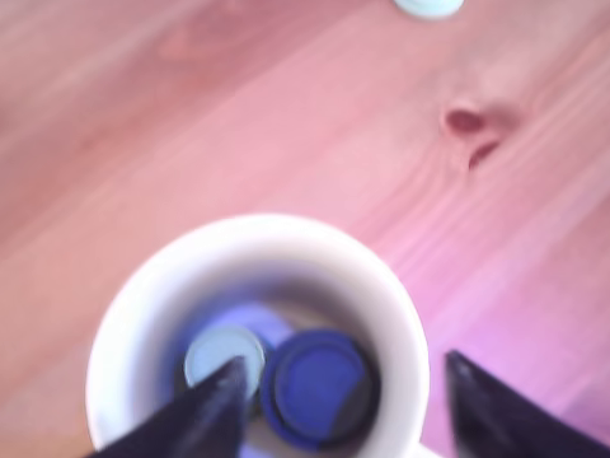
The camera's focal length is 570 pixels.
The depth of the point at (186, 243) is 14.9 cm.
Seen from the camera, the point at (29, 257) lies at a depth of 22.9 cm.
The point at (441, 214) has a depth from the camera of 23.8 cm.
The point at (608, 258) lies at roughly 23.3 cm from the camera.
Between the point at (352, 316) and the point at (311, 48), the object deeper in the scene is the point at (311, 48).
The camera is separated from the point at (183, 10) by 26.9 cm.
